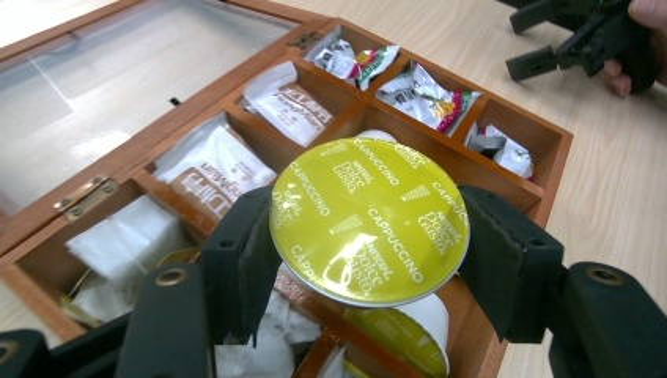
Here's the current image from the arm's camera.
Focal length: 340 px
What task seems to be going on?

Picking up or placing a coffee capsule.

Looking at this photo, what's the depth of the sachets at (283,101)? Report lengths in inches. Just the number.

8.7

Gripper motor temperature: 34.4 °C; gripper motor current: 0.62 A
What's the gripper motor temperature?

34.4 °C

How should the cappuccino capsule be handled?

Grip it gently by the sides, without piercing the foil lid.

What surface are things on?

A light wood-grain tabletop.

